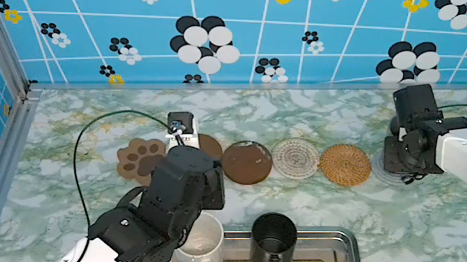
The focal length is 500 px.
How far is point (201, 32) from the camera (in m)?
1.157
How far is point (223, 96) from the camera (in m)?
1.215
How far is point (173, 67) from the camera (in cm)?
122.5
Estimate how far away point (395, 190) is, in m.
1.048
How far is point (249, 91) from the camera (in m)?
1.229
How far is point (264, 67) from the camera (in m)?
1.235
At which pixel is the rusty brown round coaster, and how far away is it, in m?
(247, 161), 1.089 m
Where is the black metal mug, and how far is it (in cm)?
(274, 235), 91.8 cm
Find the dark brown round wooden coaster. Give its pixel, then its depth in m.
(209, 146), 1.112 m
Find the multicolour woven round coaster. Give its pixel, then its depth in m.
(294, 159), 1.085 m
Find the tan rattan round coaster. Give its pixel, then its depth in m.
(344, 165), 1.080 m
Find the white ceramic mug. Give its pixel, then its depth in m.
(205, 244), 0.950 m
